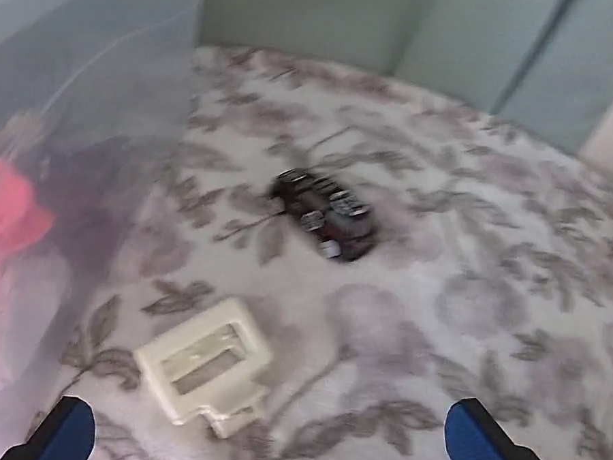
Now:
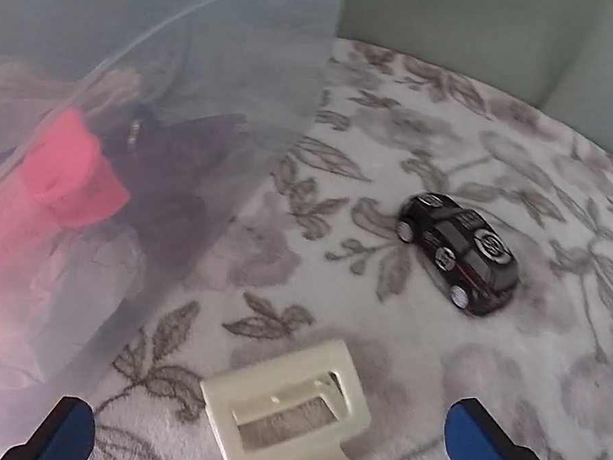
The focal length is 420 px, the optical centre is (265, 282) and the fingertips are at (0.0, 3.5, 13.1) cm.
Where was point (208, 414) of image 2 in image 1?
[145, 379]
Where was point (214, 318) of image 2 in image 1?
[134, 305]
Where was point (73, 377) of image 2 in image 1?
[34, 375]
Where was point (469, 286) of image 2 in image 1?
[336, 239]
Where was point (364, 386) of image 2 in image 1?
[264, 332]
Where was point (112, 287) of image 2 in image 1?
[52, 295]
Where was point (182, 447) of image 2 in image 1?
[132, 411]
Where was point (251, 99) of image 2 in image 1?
[130, 117]
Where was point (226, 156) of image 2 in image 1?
[119, 171]
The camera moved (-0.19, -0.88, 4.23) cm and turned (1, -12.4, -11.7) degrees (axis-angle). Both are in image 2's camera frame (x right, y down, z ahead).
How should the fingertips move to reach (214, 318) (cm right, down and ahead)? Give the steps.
In image 1: (134, 305)
Lens distortion: small
With the camera's turn undone = (134, 305) rotated by (-1, 12.4, 11.7) degrees = (226, 294)
Shift in y = 294 - 318 = -24 px
Pixels from centre = 294 - 282 = 12 px
Depth = (focal length * move down - pixels from centre * move ahead) / shift = (420 * (-0.88) - 12 * 4.23) / (-24) = (-369.6 - 50.76) / (-24) = -420.36 / (-24) = 17.5 cm
Right of the camera = (x - centre x) * depth / focal length = (214 - 265) * 17.5 / 420 = -2.1 cm
Down from the camera = (y - centre y) * depth / focal length = (318 - 282) * 17.5 / 420 = 1.5 cm
Offset = (right, down, depth) - fingertips = (-2.1, 1.5, 17.5) - (0.0, 3.5, 13.1) = (-2.1, -2.0, 4.4) cm
If I closed now, would that point be between the fingertips? no
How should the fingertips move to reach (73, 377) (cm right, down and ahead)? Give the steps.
In image 1: (34, 375)
Lens distortion: too large to triangulate
Estimated depth ≈ 14.3 cm
Right of the camera ≈ -7.2 cm
Down from the camera ≈ 3.6 cm
Offset = (right, down, depth) - fingertips = (-7.2, 3.6, 14.3) - (0.0, 3.5, 13.1) = (-7.2, 0.1, 1.2) cm
If I closed now, would that point be between the fingertips? no
